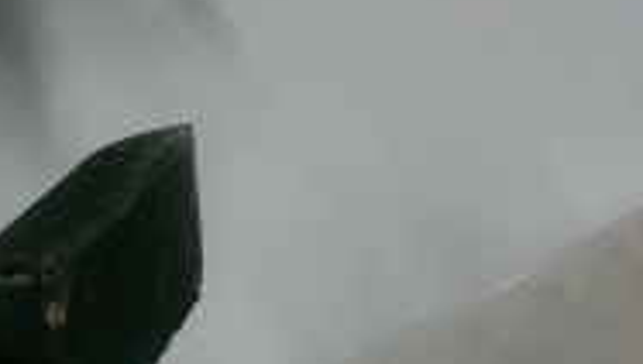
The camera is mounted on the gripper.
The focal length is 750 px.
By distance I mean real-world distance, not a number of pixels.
the spot at (104, 259) → the spot at (369, 145) length:
250 millimetres
the spot at (190, 341) → the spot at (600, 159) length:
179 millimetres
the spot at (42, 283) → the spot at (297, 290) length:
218 millimetres
farther from camera (the spot at (104, 259) vs the spot at (190, 341)):
the spot at (190, 341)
the spot at (297, 290) compared to the spot at (42, 283), nearer:
the spot at (42, 283)
camera-to-spot at (600, 159) distance:
307 millimetres
camera depth of the spot at (369, 145):
319 millimetres
